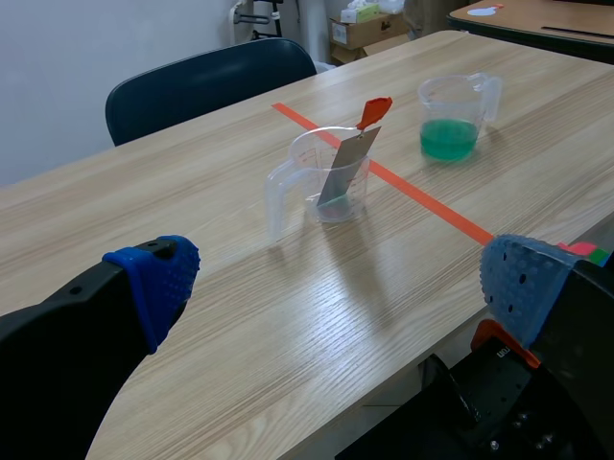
depth check: the spot at (56, 244) vs the spot at (63, 50), which is farther
The spot at (63, 50)
For the log: distance between the spot at (211, 201) and the spot at (247, 58), in inches?
16.2 inches
Say which is more distant from the camera: the spot at (97, 38) or the spot at (247, 58).
The spot at (97, 38)
Can you tell how far the spot at (62, 206) is from the camera, in inches?
21.2 inches
please estimate depth for the spot at (211, 201)
Answer in inches.
20.0 inches
